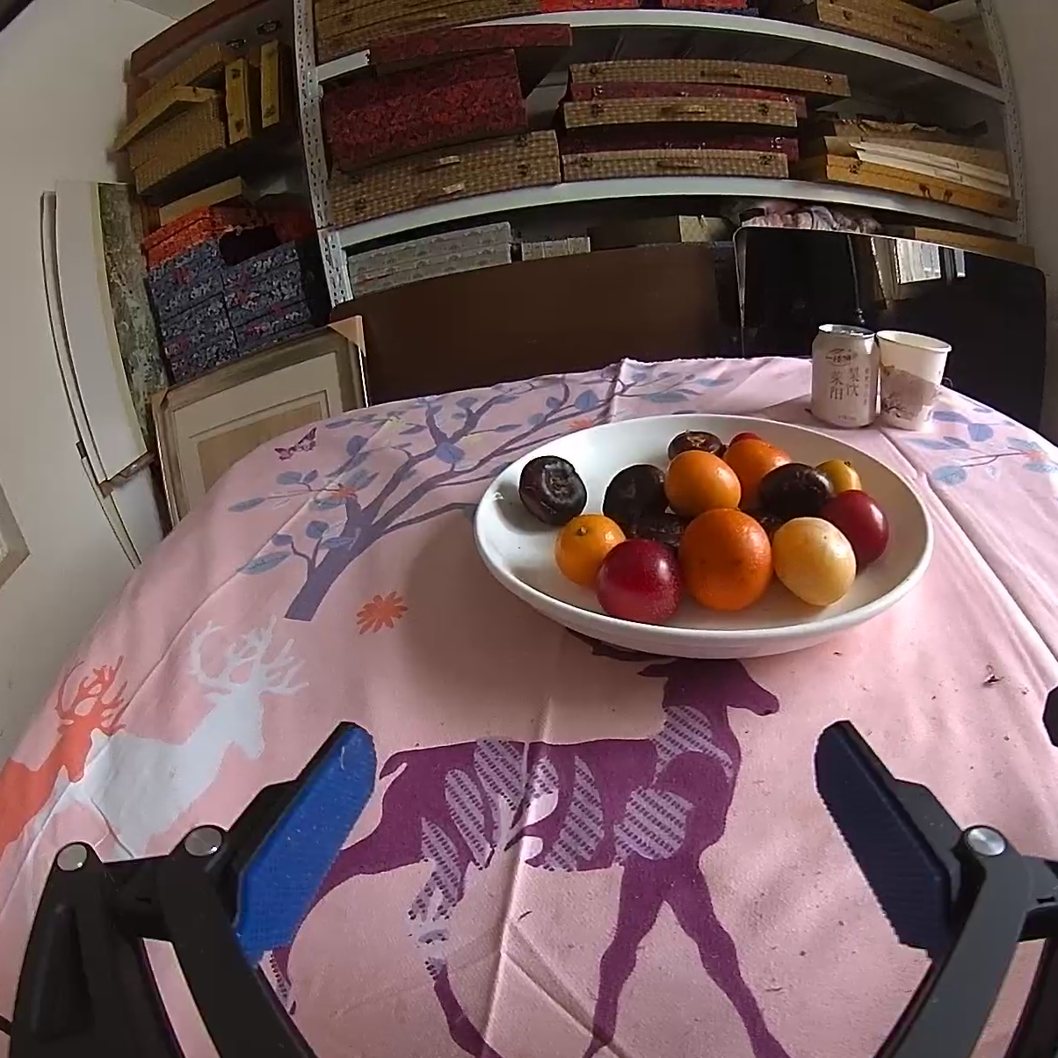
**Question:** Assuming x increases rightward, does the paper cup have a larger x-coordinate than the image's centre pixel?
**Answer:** Yes

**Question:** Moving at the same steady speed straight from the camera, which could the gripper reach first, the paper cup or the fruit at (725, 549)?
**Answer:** The fruit

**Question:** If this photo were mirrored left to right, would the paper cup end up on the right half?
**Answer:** No

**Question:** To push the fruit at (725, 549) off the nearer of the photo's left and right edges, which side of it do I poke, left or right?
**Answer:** Left

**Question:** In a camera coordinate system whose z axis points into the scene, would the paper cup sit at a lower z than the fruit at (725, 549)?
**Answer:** No

